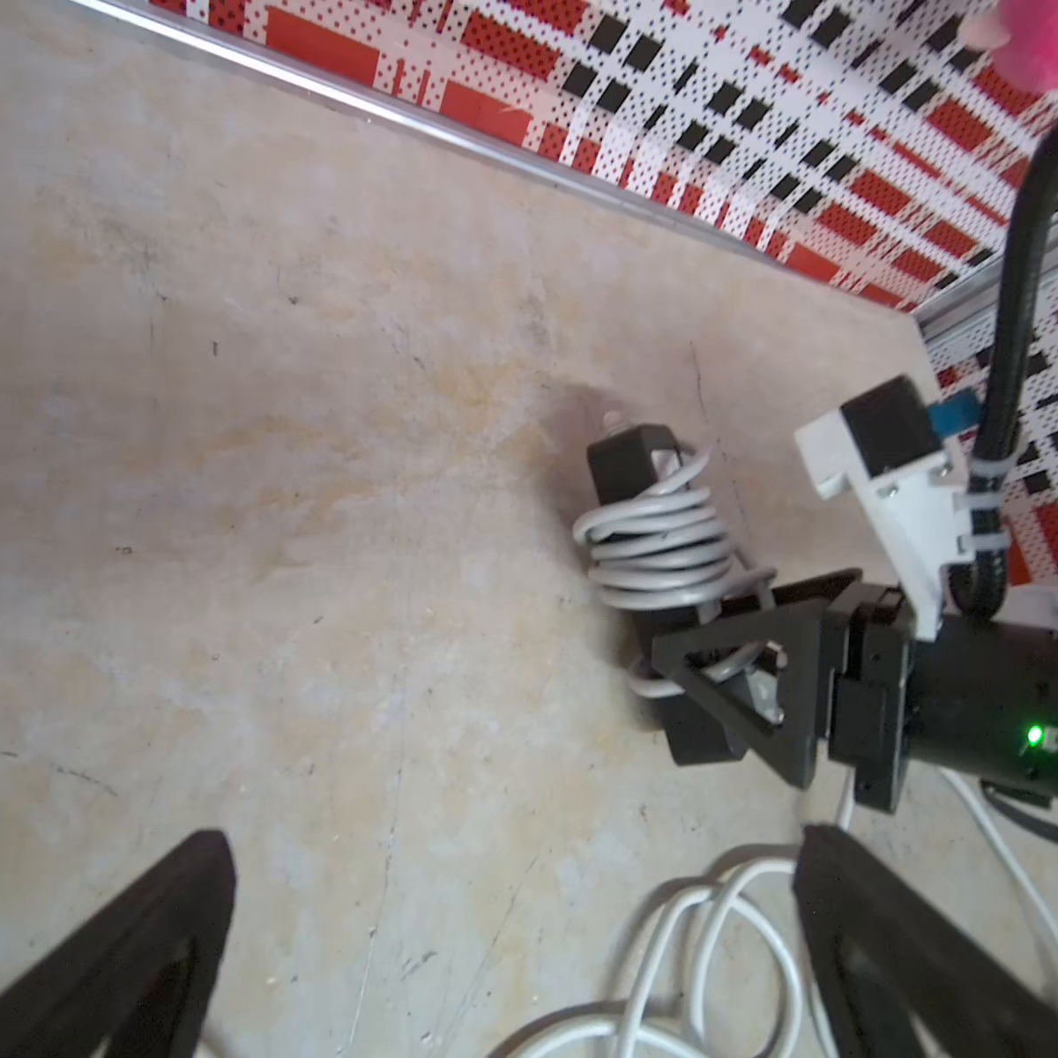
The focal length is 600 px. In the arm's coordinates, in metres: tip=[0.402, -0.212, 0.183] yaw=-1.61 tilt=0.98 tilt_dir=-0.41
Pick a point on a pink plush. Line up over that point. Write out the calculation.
Pink plush: at (1053, 41)
Spot straight below the gripper: (308, 827)
Error right in the picture ≈ 0.284 m
Error up in the picture ≈ 0.343 m
Picture right, in the arm's axes = (cos(yaw), sin(yaw)) = (cos(-1.61), sin(-1.61)) = (-0.039, -0.999)
Picture up, in the arm's axes = (-sin(yaw), cos(yaw)) = (0.999, -0.039)
Move = error right × picture right + error up × picture up = 0.284 × (-0.039, -0.999) + 0.343 × (0.999, -0.039) = (0.332, -0.297) m
Goal = tip + move = (0.402, -0.212) + (0.332, -0.297) = (0.734, -0.509) m
Length of the move = √(0.332² + (-0.297)²) = 0.445 m
Lined up before the move (within 0.02 m)? 0.445 ≥ 0.02, so no
